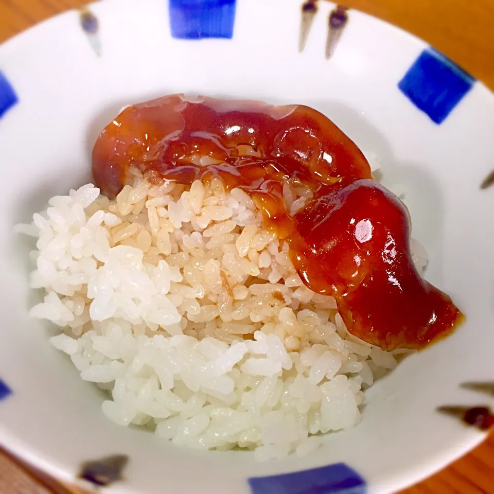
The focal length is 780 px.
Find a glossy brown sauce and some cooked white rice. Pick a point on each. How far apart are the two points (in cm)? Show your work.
Glossy brown sauce: at (321, 231), depth ≈ 16.9 cm
Cooked white rice: at (197, 319), depth ≈ 17.1 cm
Offset in the image plane ≈ 3.3 cm
Depth offset = 17.1 - 16.9 = 0.2 cm
Straight-line distance = sqrt(offset in the image plane^2 + depth offset^2) = sqrt(3.3^2 + 0.2^2) = 3.3 cm
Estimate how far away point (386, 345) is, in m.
0.167
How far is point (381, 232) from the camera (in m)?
0.166
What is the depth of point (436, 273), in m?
0.176
